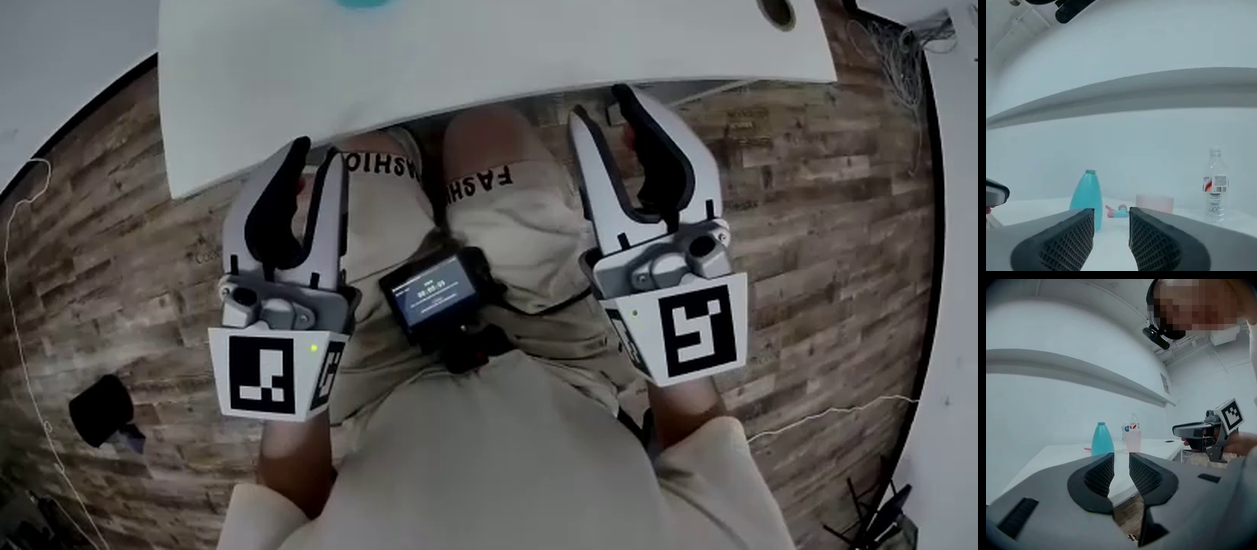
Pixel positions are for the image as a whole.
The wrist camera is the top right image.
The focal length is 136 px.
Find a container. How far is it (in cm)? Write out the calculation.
Location: (1085, 193)
Opposite edges: (1071, 198), (1102, 201)
Size in the image = √((1102 - 1071)² + (201 - 198)²) = 31 px
Physical size ≈ 7.2 cm
Distance from the camera = focal length · physical size / size in the image = 136 · 7.2 / 31 = 31.6 cm
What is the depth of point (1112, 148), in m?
0.884
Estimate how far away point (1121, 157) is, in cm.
84.1
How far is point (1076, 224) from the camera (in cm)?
8.4
